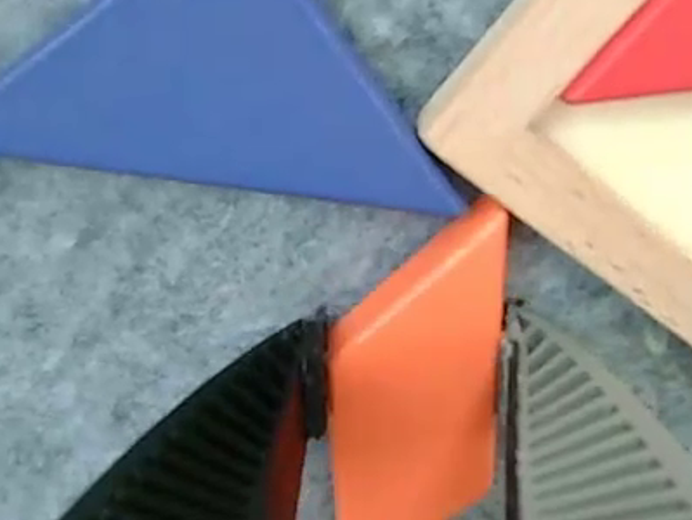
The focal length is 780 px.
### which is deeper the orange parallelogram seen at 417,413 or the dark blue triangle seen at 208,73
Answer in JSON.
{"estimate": "orange parallelogram"}

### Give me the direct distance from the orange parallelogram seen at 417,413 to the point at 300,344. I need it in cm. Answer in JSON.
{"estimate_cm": 2.0}

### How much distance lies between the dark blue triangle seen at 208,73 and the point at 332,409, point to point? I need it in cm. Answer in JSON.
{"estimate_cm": 5.3}

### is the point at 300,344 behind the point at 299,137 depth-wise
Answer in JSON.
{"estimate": true}

